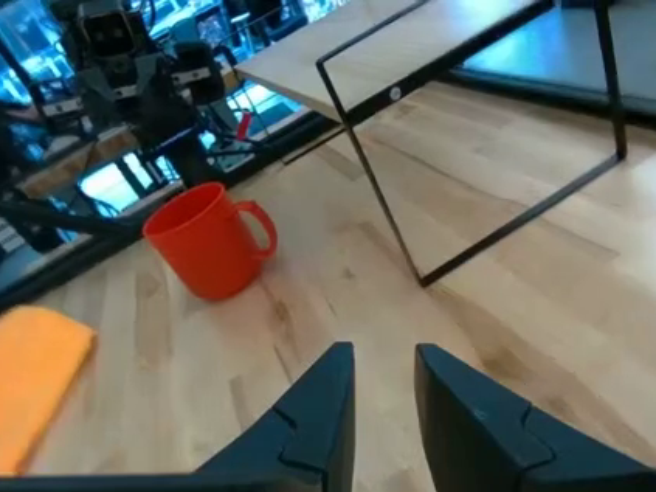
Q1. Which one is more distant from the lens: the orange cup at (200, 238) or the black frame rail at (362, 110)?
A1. orange cup

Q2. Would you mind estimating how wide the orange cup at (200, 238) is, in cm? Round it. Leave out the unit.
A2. 10

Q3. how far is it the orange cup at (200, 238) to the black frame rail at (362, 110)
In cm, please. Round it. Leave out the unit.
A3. 21

